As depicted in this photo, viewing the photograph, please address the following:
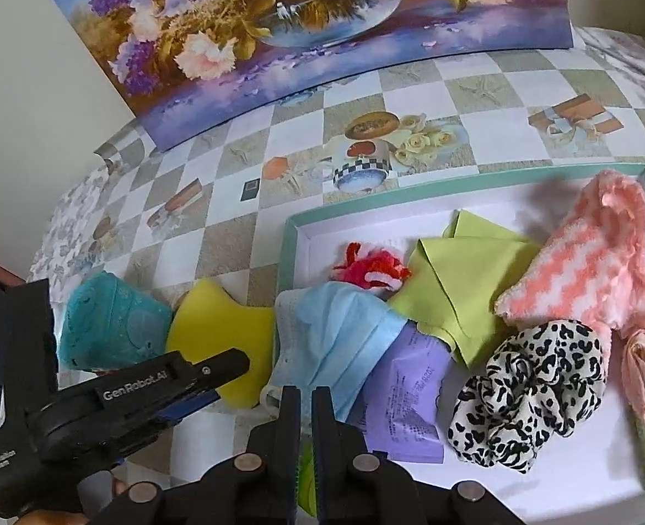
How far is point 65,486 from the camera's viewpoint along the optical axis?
8.5cm

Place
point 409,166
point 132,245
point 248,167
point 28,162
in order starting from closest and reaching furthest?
point 409,166 → point 248,167 → point 132,245 → point 28,162

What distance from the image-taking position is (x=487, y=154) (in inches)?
9.60

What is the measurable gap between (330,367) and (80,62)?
638 mm

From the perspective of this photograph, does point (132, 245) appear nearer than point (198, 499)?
No

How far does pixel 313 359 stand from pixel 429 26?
1.186ft

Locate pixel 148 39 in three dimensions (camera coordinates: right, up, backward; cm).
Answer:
(-21.6, 30.2, -33.0)

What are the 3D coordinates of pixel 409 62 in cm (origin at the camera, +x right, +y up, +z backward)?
(10.3, 23.5, -33.7)

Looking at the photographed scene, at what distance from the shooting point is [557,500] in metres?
0.123

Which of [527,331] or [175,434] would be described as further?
[175,434]

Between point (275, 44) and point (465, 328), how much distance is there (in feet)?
1.194

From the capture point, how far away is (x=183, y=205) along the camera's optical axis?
0.375 meters

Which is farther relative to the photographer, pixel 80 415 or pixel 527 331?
pixel 527 331

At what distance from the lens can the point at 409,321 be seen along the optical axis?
184mm

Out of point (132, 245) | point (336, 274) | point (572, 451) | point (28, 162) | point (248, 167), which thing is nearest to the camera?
point (572, 451)

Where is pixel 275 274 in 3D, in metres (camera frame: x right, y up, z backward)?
(-0.038, -0.010, -0.273)

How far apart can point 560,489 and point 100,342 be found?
32.8 centimetres

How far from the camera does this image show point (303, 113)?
0.358 m

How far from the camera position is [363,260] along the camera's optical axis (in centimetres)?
21.5

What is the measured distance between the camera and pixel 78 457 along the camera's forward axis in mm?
94

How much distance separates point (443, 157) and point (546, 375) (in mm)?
191

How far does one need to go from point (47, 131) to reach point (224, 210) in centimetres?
57.9

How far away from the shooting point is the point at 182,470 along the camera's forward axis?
224mm
